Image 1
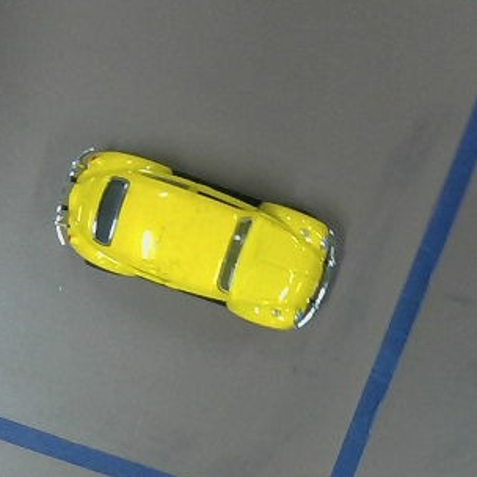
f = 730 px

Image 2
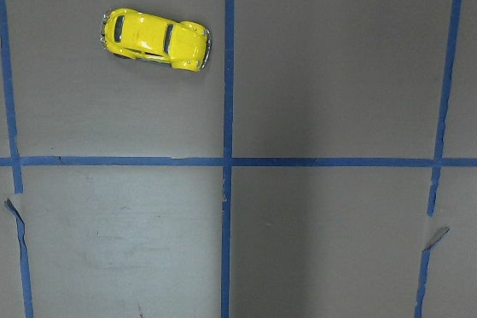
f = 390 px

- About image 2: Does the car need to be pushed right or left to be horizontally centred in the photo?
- Right
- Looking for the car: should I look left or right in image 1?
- Left
